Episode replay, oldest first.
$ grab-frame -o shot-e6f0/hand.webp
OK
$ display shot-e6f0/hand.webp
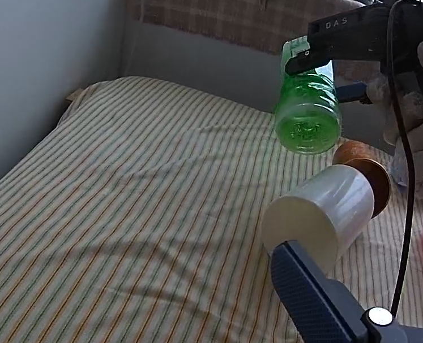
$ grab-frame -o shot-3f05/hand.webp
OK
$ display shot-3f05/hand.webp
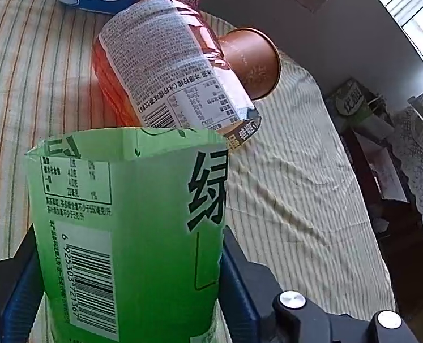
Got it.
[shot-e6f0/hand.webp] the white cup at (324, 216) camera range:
24.0 cm
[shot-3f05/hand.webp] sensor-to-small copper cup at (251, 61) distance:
27.8 cm
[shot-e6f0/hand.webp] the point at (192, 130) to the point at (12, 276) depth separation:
21.3 cm
